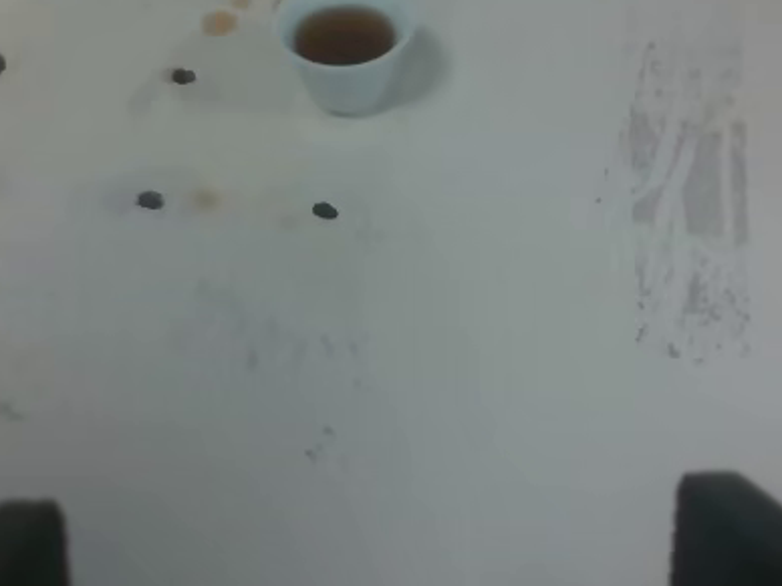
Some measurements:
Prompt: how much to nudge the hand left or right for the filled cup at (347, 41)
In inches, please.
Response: 0.9 inches right, more or less.

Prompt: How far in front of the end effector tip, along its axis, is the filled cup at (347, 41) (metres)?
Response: 0.411 metres from the fingertips.

